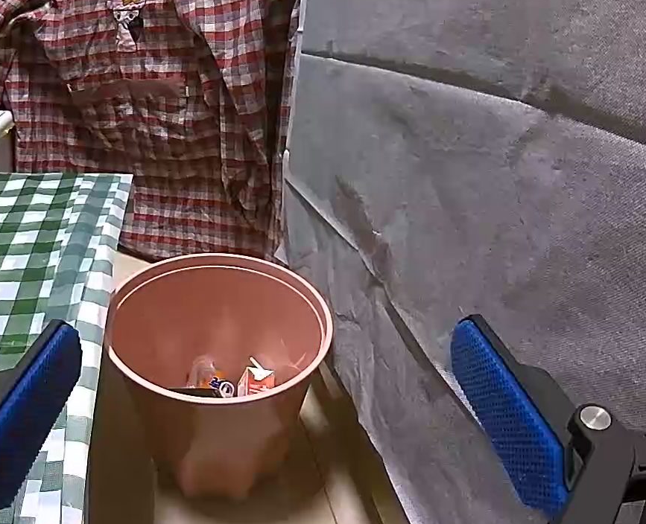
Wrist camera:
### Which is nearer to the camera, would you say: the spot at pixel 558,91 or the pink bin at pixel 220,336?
The spot at pixel 558,91

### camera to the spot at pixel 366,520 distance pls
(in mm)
565 mm

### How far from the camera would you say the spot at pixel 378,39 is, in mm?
384 mm

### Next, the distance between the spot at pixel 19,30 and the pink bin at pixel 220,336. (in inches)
32 in

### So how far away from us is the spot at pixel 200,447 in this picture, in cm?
44 cm

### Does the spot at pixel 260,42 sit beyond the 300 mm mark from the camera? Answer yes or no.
Yes

